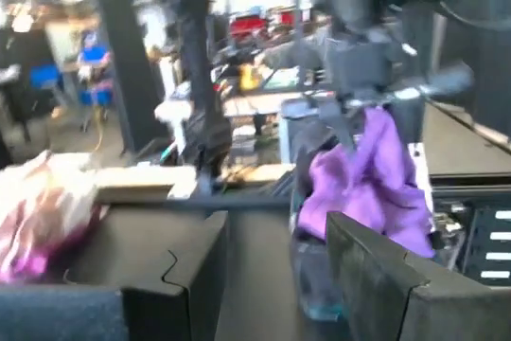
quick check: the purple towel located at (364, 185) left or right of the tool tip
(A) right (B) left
(A)
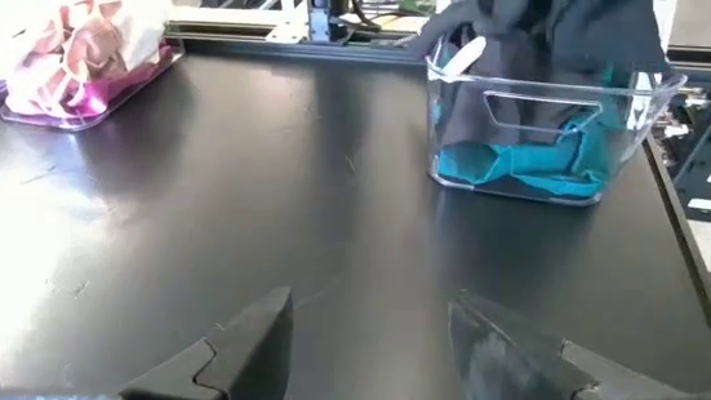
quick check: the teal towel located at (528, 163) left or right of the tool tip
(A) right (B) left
(A)
